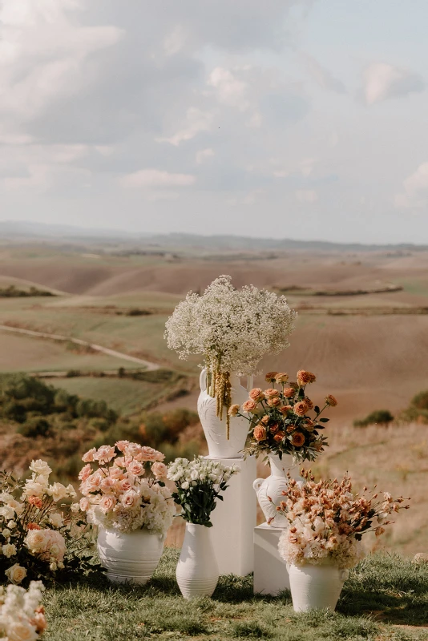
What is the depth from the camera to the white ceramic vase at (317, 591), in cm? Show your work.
Edges: (288, 573), (348, 573)
True size across the view ~ 34.5 cm
Size in the image = 348 - 288 = 60 px
Focal length ~ 810 px
Depth = focal length * true size / size in the image = 810 * 34.5 / 60 = 465.8 cm
